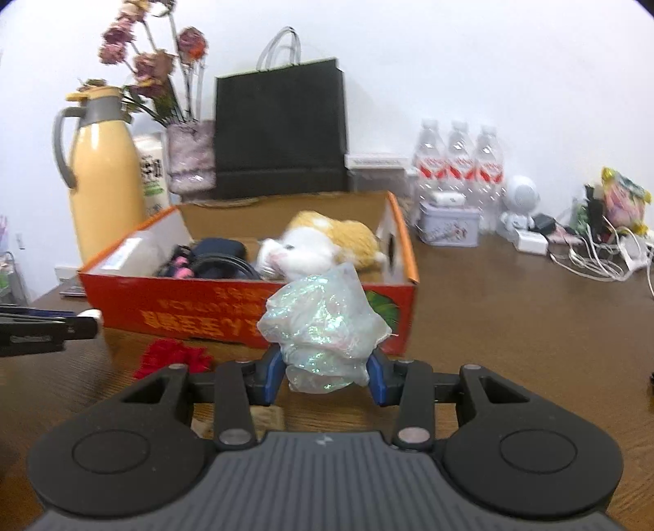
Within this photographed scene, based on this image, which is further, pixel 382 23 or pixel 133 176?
pixel 382 23

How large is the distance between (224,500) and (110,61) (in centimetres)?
76.2

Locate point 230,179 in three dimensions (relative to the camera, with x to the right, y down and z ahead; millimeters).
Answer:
(-185, -183, 552)

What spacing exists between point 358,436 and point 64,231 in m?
1.294

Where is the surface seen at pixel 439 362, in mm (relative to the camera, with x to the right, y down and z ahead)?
(91, 72, 228)

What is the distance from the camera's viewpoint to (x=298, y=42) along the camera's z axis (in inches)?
20.20

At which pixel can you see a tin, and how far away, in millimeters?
[447,224], 487 millimeters

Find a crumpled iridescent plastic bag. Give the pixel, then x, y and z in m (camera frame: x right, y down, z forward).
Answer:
(322, 327), at (-0.001, 0.021, 0.118)

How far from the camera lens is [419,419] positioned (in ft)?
0.205

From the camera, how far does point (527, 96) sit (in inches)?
18.32

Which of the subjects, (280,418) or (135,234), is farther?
(135,234)

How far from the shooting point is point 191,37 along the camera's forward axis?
1.239 feet

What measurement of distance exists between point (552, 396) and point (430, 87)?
1.909 feet

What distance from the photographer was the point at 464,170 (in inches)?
20.54

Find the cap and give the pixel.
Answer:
(97, 315)

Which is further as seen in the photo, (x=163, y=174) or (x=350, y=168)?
(x=163, y=174)

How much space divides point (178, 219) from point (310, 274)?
28.7 centimetres

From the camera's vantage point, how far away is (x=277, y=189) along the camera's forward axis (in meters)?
0.541

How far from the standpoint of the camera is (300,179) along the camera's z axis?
0.526m

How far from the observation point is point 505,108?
49.0cm
